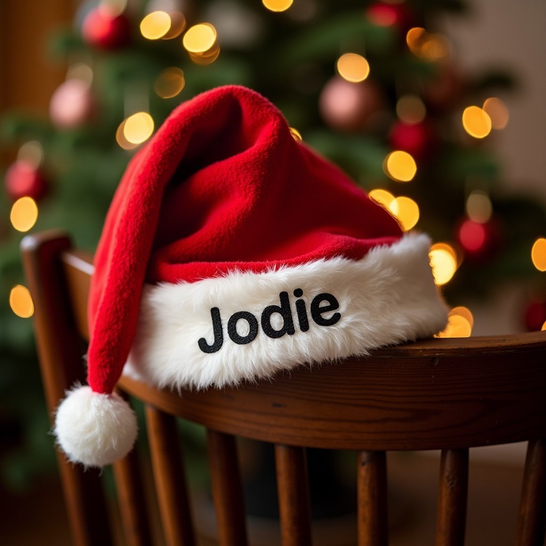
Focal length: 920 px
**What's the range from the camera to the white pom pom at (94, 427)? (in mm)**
660 mm

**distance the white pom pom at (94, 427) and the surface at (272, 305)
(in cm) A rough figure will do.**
16 cm

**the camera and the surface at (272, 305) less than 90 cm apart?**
yes

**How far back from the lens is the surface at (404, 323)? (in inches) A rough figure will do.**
26 in

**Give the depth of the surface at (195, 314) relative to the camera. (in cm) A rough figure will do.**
65 cm

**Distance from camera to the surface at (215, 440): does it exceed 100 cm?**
no

